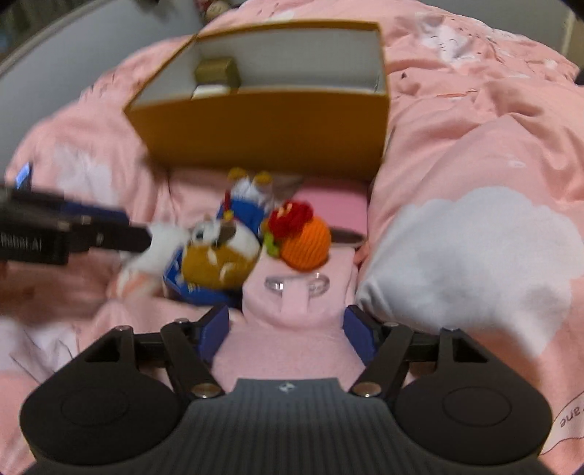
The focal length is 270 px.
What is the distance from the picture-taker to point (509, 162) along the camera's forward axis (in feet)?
0.444

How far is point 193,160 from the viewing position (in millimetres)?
323

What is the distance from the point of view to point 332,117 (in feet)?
0.746

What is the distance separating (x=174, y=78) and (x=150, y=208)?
0.680 feet

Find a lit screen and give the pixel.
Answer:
(23, 175)

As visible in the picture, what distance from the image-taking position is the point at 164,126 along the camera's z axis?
10.79 inches

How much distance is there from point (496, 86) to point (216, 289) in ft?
1.207

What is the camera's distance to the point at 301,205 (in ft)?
0.635

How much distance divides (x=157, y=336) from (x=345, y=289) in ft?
0.411

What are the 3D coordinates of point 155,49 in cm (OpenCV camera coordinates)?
(-35.8, -53.5, 53.7)

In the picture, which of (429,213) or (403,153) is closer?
(429,213)

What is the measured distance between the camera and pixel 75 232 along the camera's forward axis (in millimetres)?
107

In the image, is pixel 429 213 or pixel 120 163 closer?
pixel 429 213

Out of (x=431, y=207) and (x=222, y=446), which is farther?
(x=431, y=207)

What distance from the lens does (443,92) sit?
1.018 feet

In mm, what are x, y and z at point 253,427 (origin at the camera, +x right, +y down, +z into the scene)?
(-7, 36, 45)

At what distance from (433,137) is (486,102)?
0.352ft

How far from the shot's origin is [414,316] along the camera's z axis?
121 mm

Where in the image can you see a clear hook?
(275, 284)
